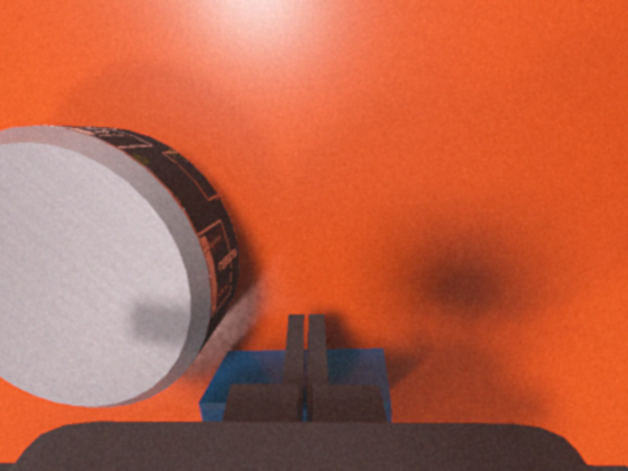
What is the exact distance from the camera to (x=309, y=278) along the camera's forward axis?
0.13 meters

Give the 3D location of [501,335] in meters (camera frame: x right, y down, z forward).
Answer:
(0.065, 0.035, 0.128)

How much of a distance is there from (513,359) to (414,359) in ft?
0.11

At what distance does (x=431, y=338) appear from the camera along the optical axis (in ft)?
0.43

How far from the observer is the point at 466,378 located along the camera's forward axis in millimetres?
134

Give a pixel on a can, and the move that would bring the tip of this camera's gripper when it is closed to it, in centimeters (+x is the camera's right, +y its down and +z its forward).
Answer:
(80,261), offset (-5.9, -2.6, -2.1)

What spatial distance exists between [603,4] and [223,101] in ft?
0.36

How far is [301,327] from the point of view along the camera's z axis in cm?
10.7

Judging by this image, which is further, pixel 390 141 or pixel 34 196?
pixel 390 141

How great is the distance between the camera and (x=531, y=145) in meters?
0.11

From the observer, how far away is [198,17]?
110 millimetres

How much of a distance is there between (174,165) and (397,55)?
0.07 m

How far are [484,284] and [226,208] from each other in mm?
91

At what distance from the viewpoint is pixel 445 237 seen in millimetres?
121

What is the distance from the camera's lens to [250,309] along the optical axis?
0.443 feet

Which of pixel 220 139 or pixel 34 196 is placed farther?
pixel 220 139

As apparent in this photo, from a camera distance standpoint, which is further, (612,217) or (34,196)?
(612,217)

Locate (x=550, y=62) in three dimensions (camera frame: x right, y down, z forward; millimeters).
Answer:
(67, -49, 104)
